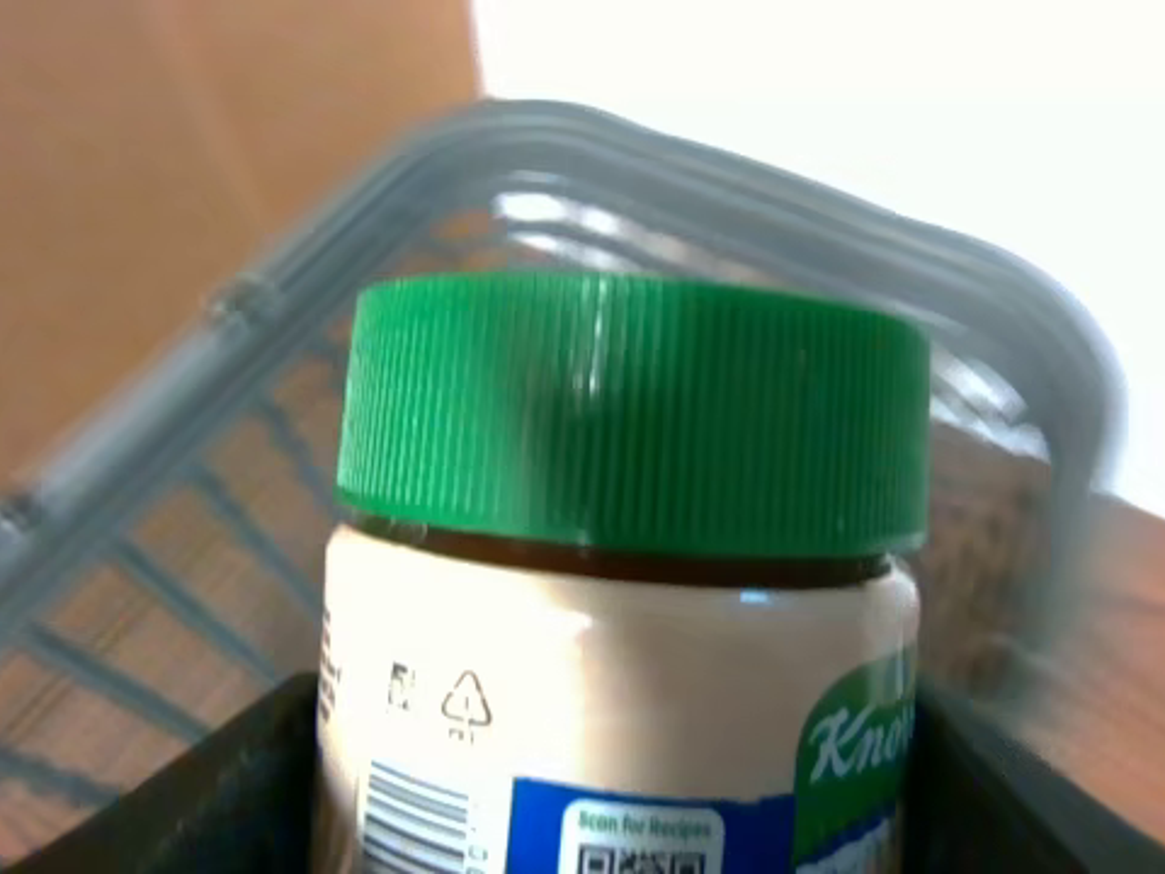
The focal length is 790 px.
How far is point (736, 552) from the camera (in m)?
0.06
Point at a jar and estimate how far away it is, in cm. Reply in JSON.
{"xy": [624, 603], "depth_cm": 6.3}
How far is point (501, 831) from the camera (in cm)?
6.3
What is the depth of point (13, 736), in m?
0.25
